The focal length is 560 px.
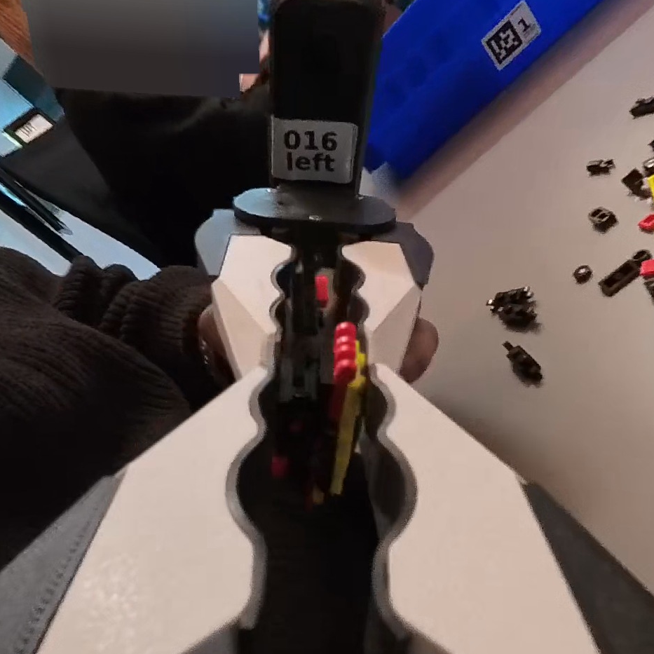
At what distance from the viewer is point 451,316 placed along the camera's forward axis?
0.341 metres

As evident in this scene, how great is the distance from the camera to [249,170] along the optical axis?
42.26 inches

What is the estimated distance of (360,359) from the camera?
0.139 meters

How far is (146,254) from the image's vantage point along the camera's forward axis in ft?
3.780

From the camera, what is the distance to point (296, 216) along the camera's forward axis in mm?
247

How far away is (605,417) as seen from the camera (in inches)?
8.37

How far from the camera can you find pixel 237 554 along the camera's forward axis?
0.075m

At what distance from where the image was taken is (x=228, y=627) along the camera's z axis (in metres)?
0.064

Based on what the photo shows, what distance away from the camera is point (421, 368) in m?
0.248
